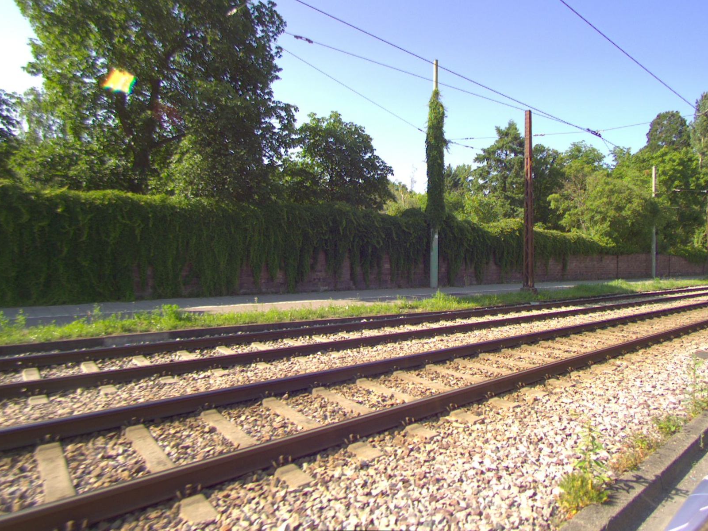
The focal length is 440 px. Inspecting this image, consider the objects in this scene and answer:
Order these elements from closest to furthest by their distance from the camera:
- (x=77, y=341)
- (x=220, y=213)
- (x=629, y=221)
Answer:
(x=77, y=341)
(x=220, y=213)
(x=629, y=221)

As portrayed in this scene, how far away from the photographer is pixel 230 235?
14.3 meters

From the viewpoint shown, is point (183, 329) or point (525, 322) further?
point (525, 322)

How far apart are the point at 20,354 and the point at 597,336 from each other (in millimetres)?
10137

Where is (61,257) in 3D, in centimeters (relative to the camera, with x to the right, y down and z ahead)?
(-747, -20, 1143)

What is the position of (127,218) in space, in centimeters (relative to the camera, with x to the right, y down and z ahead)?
(-630, -126, 1239)

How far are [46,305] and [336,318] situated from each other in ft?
23.7

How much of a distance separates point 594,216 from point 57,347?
38.7 metres

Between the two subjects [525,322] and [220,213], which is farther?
[220,213]

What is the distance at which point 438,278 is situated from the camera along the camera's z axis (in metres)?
20.4

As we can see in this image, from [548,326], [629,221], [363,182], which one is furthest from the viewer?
[629,221]

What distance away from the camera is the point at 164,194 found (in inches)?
579

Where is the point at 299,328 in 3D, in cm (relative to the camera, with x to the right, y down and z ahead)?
(-106, 118, 866)

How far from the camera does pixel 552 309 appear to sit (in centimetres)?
1397

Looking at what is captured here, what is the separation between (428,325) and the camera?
10510mm

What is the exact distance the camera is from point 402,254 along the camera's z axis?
64.0ft

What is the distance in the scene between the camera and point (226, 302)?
12.8 meters

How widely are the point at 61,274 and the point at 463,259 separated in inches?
675

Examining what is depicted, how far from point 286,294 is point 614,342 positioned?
1026 cm

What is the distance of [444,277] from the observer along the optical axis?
71.2 ft

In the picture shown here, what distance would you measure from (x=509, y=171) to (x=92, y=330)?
59102mm

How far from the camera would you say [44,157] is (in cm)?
1476

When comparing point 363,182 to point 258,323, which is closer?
point 258,323
